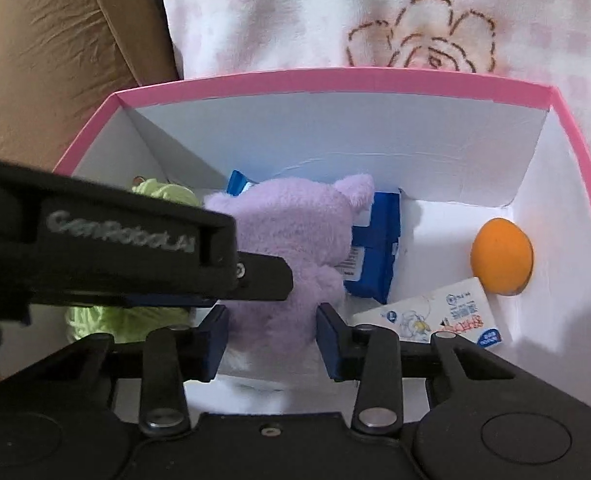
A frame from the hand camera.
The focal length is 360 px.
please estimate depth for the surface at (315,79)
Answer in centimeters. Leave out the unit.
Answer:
18.3
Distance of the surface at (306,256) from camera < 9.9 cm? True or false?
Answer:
False
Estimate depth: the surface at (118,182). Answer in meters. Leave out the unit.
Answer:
0.237
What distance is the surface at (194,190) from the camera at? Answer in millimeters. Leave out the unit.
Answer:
294
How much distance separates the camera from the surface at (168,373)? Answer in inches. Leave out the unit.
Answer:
2.8
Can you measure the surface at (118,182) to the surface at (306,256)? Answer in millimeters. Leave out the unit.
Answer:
170
